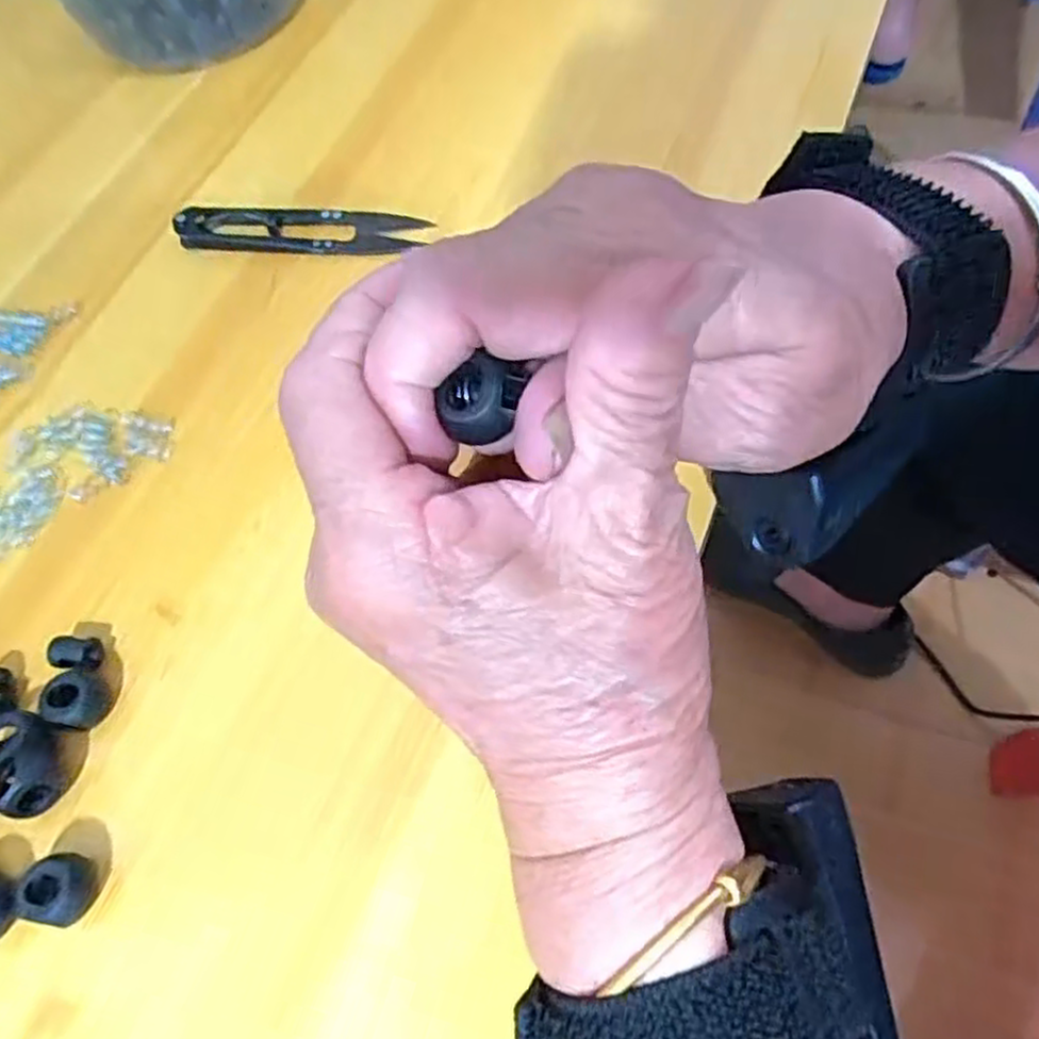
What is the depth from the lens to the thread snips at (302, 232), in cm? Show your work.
Edge pixels: (171, 220), (433, 227)
True size across the view ≈ 10.1 cm
Size in pixels = sqrt((433 - 171)^2 + (227 - 220)^2) = 262 px
Focal length ≈ 800 px
Depth = focal length * true size / size in pixels = 800 * 10.1 / 262 = 30.8 cm
